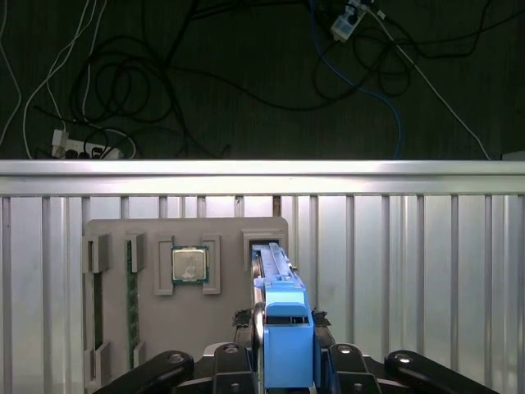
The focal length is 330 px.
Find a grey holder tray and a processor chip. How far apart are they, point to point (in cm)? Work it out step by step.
Grey holder tray: at (115, 234), depth ≈ 32.1 cm
Processor chip: at (189, 263), depth ≈ 31.8 cm
Offset across the image ≈ 8.0 cm
Depth offset = 32.1 - 31.8 = 0.3 cm
Straight-line distance = √(offset across the image² + depth offset²) = √(8.0² + 0.3²) = 8.0 cm
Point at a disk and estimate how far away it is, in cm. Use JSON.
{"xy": [276, 283], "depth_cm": 15.2}
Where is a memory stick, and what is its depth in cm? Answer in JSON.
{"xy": [130, 295], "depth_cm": 30.7}
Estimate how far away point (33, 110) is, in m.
1.123
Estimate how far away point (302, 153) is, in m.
1.190
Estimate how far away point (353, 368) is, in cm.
9.8
